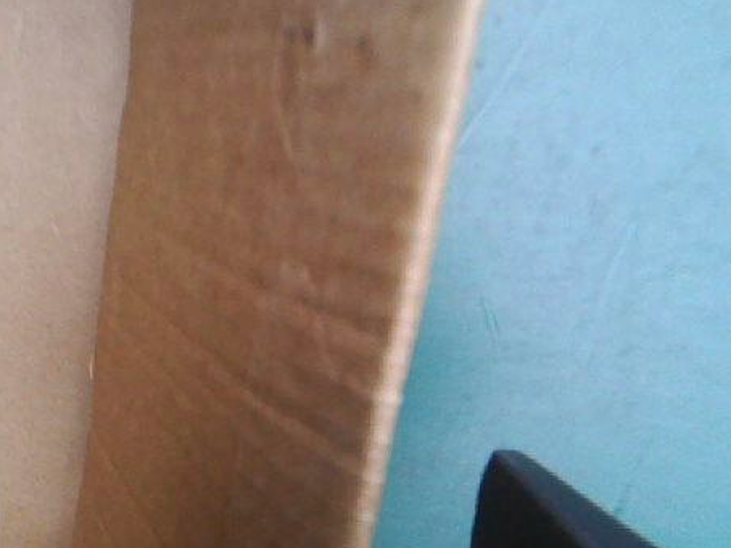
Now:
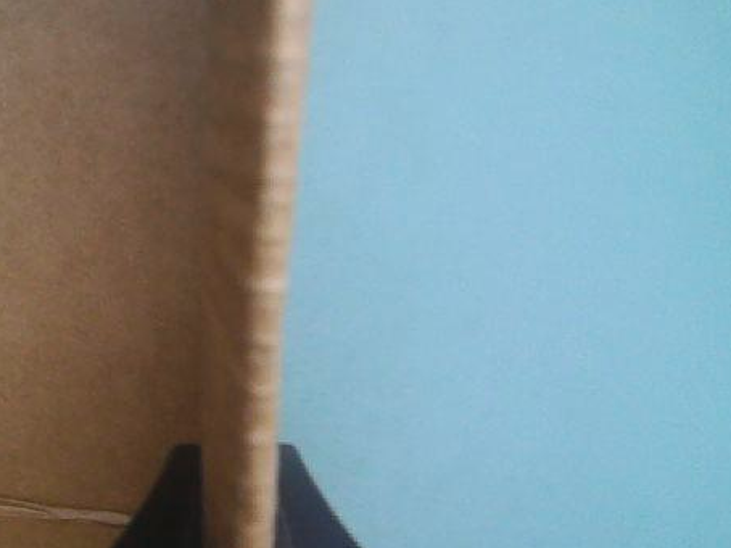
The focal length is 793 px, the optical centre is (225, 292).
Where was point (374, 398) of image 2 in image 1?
out of view
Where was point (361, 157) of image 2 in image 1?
out of view
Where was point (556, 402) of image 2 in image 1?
out of view
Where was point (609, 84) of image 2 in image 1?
out of view
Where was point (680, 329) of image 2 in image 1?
out of view
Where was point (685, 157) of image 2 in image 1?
out of view
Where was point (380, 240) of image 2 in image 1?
out of view
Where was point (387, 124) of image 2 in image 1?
out of view
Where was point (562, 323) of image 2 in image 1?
out of view
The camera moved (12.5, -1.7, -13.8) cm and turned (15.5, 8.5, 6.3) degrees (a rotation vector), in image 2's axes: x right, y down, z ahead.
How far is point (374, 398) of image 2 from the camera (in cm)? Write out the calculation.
Same point in image 1: out of view, so can't triangulate
Depth ≈ 33.9 cm
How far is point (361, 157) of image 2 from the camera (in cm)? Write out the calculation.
Same point in image 1: out of view, so can't triangulate
Depth ≈ 35.0 cm
